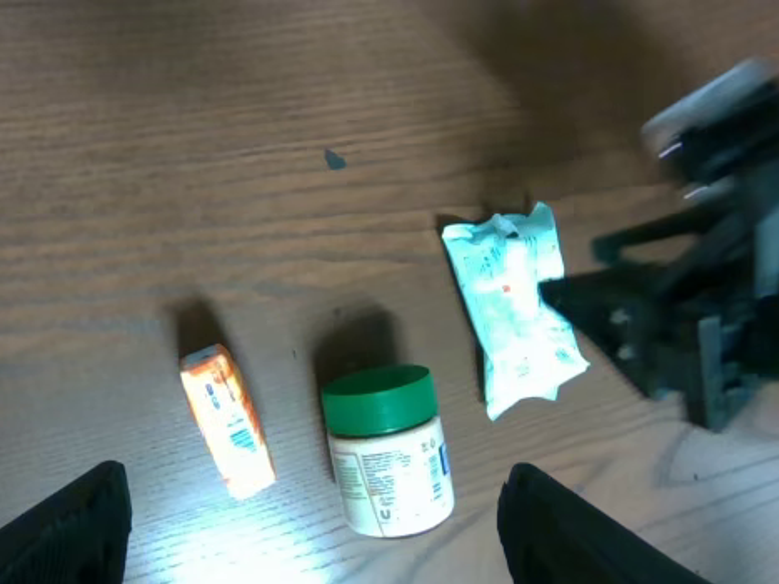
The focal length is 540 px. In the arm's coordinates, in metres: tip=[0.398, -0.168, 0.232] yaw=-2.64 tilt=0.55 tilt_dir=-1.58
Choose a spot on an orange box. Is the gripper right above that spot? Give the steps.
Orange box: pixel (219, 399)
Going straight down, the gripper lands at: (202, 371)
Error right in the image ≈ 0.009 m
Error up in the image ≈ -0.015 m
Image right, in the arm's axes = (cos(yaw), sin(yaw)) = (cos(-2.64), sin(-2.64)) = (-0.877, -0.481)
Image up, in the arm's axes = (-sin(yaw), cos(yaw)) = (0.481, -0.877)
Move = error right * image right + error up * image up = 0.009 * (-0.877, -0.481) + (-0.015) * (0.481, -0.877) = (-0.015, 0.009) m
Target = tip + move = (0.398, -0.168) + (-0.015, 0.009) = (0.383, -0.159) m
Distance to move = sqrt((-0.015)^2 + 0.009^2) = 0.017 m
Lined up (within 0.02 m)? 0.017 < 0.02, so yes
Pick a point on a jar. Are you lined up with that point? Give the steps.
Jar: pixel (379, 402)
Going straight down, the gripper lands at: (202, 371)
Error right in the image ≈ 0.092 m
Error up in the image ≈ -0.017 m
Image right, in the arm's axes = (cos(yaw), sin(yaw)) = (cos(-2.64), sin(-2.64)) = (-0.877, -0.481)
Image up, in the arm's axes = (-sin(yaw), cos(yaw)) = (0.481, -0.877)
Move = error right * image right + error up * image up = 0.092 * (-0.877, -0.481) + (-0.017) * (0.481, -0.877) = (-0.089, -0.029) m
Target = tip + move = (0.398, -0.168) + (-0.089, -0.029) = (0.309, -0.197) m
Distance to move = sqrt((-0.089)^2 + (-0.029)^2) = 0.094 m
Lined up (within 0.02 m)? 0.094 >= 0.02, so no
